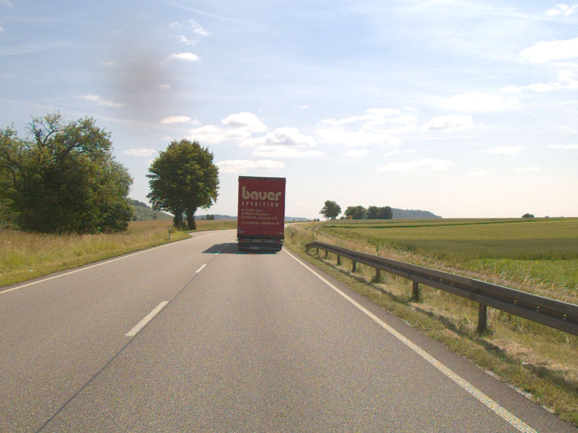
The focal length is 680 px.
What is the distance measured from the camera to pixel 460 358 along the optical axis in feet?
26.3

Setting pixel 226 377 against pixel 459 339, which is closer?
pixel 226 377

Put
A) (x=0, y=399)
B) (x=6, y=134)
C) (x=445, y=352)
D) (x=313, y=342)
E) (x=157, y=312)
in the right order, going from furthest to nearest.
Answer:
(x=6, y=134) > (x=157, y=312) > (x=313, y=342) > (x=445, y=352) > (x=0, y=399)

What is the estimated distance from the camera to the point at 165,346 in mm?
8436

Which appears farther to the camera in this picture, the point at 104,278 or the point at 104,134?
the point at 104,134

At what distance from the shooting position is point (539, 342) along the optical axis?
9647mm

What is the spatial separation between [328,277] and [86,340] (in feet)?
39.3

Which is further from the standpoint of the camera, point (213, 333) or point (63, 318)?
point (63, 318)

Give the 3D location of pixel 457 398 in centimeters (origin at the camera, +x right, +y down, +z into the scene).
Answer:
(153, 158, 620)

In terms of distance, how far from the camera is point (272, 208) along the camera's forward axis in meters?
35.7

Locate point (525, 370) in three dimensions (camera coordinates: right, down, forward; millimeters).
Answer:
(2438, 1516, 7066)

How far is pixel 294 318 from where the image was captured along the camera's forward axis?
11037mm

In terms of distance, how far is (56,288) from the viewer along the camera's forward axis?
15.7 metres

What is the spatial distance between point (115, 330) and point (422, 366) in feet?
14.7

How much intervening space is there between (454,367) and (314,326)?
315 centimetres

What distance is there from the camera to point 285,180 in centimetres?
3586

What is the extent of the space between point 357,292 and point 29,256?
1383cm

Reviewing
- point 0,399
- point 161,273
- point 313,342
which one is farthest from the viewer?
point 161,273

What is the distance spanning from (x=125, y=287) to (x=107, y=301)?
2.74 meters

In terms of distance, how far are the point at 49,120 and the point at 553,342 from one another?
40.5 m

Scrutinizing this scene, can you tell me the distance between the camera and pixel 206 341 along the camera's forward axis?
8.82 m

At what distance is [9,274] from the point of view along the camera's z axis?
19.4 meters

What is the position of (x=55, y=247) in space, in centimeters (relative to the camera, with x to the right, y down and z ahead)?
(-1140, 146, 3258)
